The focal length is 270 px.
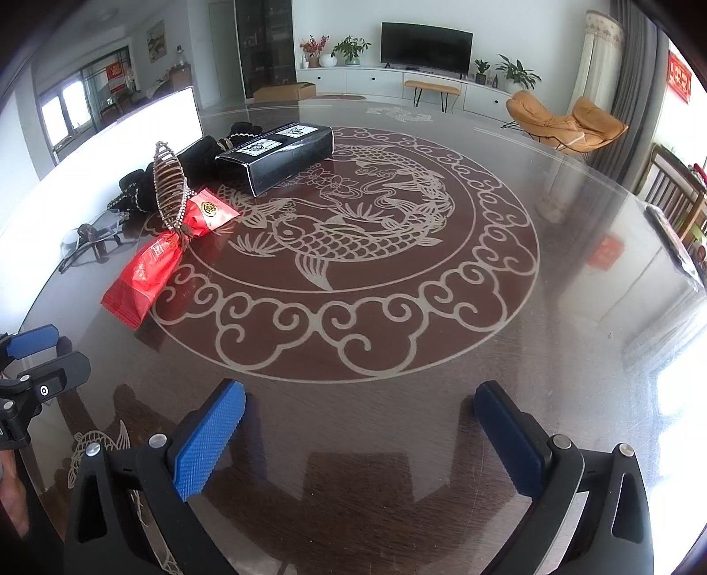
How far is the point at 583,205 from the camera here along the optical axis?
0.230 meters

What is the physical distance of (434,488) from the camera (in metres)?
0.090

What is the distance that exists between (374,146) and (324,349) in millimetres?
249

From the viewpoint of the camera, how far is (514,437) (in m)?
0.072

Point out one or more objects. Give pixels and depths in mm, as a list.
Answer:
- desk [553, 310]: 141 mm

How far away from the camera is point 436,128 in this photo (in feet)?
1.070

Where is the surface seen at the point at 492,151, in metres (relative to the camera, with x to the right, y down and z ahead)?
(0.180, -0.205, 0.291)

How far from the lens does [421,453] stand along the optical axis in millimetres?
99

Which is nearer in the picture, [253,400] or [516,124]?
[253,400]

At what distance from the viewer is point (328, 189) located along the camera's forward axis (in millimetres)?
210

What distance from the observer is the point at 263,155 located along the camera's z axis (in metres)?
0.189

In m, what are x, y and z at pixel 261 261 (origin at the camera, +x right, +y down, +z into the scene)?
(-0.061, -0.027, 0.162)

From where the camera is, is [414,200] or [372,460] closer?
[372,460]

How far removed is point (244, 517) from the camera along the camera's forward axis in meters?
0.080

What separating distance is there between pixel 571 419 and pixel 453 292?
0.100m

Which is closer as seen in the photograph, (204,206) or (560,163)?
(204,206)

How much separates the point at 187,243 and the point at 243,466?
0.492 ft

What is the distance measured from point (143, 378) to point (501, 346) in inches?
7.73
